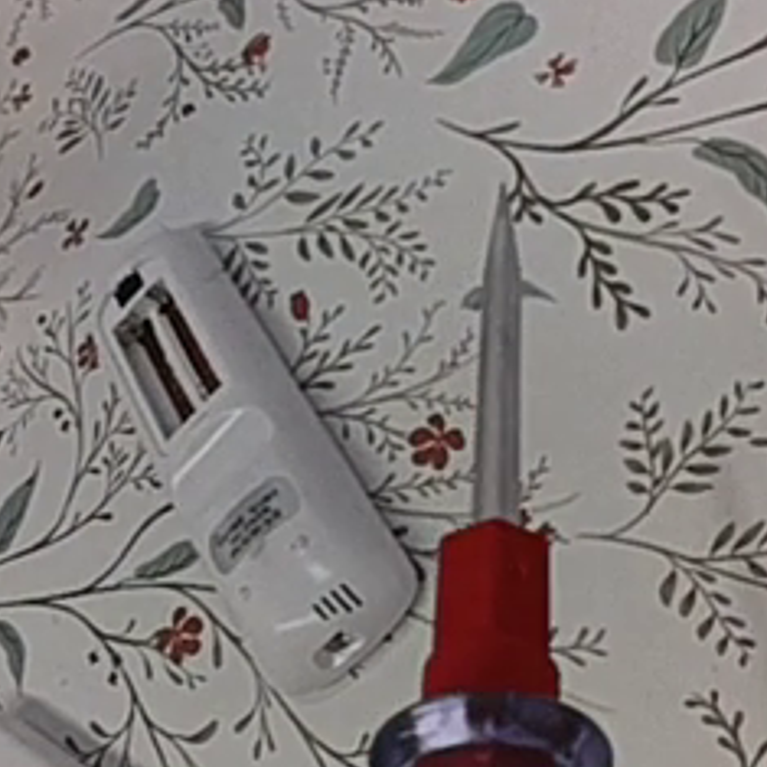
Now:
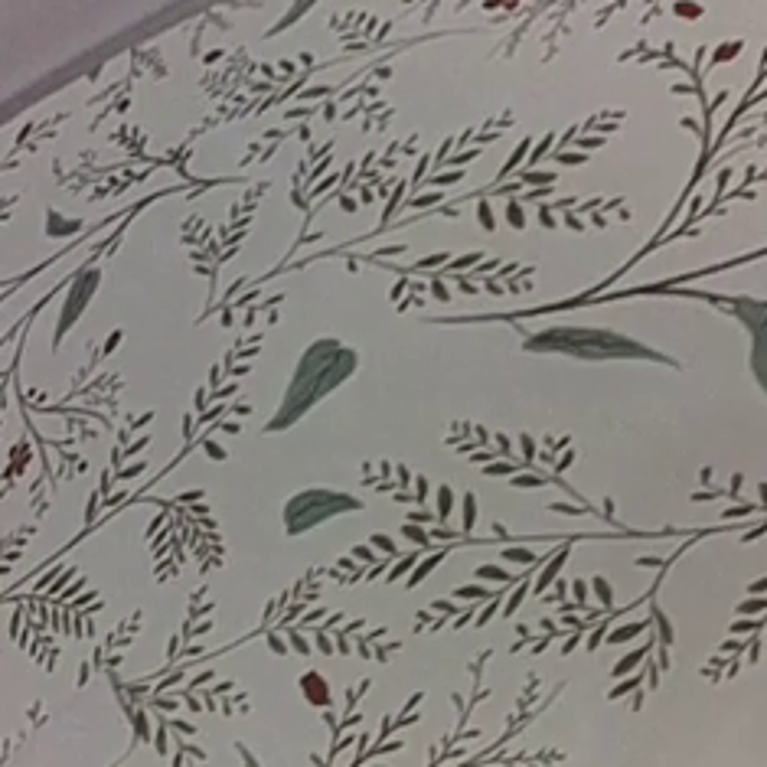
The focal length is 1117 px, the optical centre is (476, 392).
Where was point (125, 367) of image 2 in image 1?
out of view
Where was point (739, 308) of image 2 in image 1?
out of view
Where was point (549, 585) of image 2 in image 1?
out of view
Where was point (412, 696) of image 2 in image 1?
out of view
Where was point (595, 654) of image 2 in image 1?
out of view
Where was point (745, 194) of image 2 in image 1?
out of view
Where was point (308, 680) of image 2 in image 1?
out of view
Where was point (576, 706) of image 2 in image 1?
out of view
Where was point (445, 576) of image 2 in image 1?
out of view
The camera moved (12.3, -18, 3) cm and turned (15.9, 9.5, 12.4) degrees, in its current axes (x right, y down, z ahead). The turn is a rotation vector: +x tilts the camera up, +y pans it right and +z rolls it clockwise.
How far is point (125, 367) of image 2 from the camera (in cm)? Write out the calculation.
Match in image 1: out of view, so can't triangulate
Depth ≈ 34.4 cm
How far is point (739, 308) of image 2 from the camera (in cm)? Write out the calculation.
Match in image 1: out of view, so can't triangulate
Depth ≈ 25.9 cm
